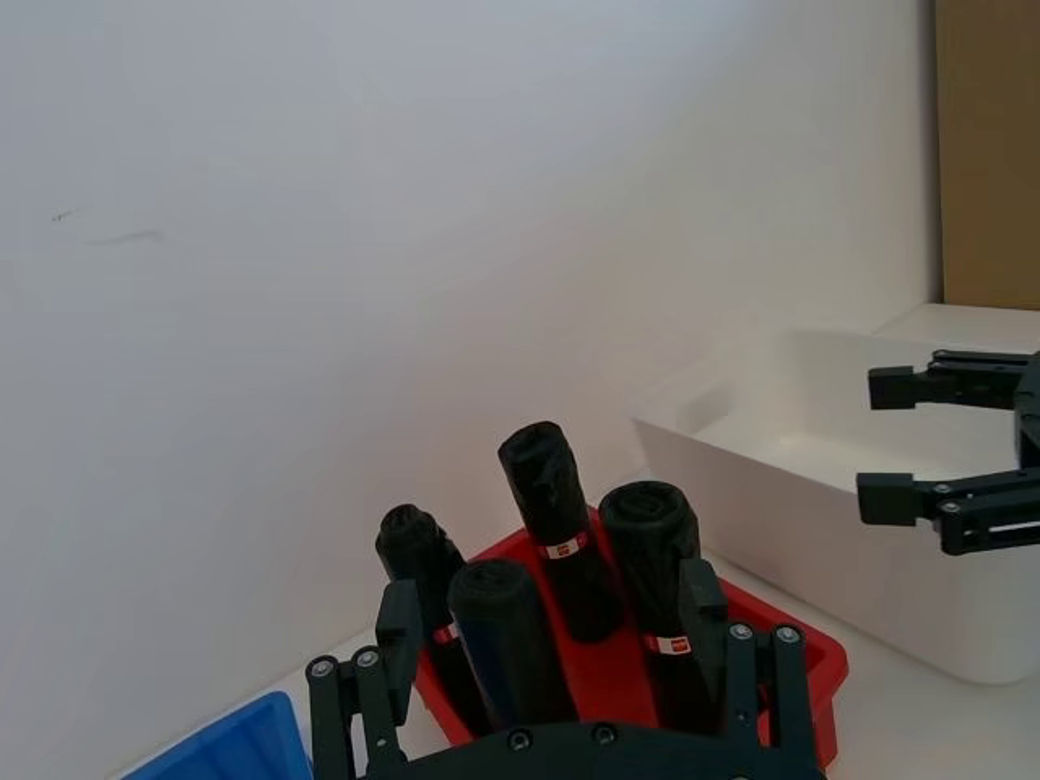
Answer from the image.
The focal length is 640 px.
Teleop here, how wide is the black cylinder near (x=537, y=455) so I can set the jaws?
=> 3.9cm
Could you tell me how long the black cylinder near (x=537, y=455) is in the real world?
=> 16.1cm
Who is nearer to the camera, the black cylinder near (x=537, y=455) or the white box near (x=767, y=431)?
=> The black cylinder
